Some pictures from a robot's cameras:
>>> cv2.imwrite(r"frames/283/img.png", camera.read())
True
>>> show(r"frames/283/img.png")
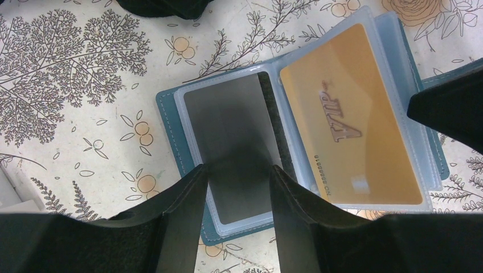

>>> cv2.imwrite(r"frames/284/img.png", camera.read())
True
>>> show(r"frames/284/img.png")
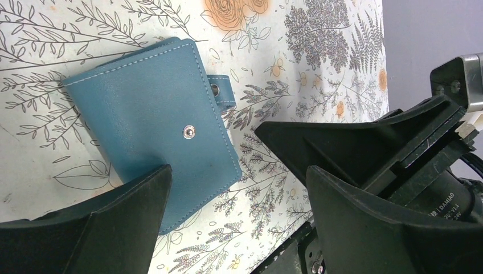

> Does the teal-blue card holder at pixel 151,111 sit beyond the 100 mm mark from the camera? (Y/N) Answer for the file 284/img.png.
Y
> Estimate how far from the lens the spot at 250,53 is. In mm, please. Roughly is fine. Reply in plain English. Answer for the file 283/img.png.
The spot at 250,53 has a depth from the camera of 159 mm.
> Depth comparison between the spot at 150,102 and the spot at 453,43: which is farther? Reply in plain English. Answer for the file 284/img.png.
For the spot at 150,102 versus the spot at 453,43, the deeper object is the spot at 453,43.
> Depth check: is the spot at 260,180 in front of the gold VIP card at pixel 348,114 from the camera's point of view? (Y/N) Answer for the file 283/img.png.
N
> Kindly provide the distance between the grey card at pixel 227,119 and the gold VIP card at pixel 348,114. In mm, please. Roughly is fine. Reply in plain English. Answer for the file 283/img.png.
Going straight from the grey card at pixel 227,119 to the gold VIP card at pixel 348,114 covers 69 mm.
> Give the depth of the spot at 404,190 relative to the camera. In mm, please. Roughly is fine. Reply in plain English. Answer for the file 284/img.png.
The depth of the spot at 404,190 is 148 mm.
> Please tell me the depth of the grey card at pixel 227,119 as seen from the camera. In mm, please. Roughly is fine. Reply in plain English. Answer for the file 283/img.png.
The z-distance from the camera to the grey card at pixel 227,119 is 152 mm.
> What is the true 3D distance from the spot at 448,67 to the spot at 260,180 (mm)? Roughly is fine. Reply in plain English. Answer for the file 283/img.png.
The spot at 448,67 and the spot at 260,180 sit about 143 mm from each other.
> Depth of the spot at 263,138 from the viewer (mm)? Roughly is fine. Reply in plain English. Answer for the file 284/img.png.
The distance between the lens and the spot at 263,138 is 182 mm.
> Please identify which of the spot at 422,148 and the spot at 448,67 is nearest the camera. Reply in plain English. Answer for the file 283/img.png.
Weighing the spot at 422,148 against the spot at 448,67 for camera distance, the nearer is the spot at 422,148.
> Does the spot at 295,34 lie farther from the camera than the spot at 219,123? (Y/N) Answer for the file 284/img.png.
Y
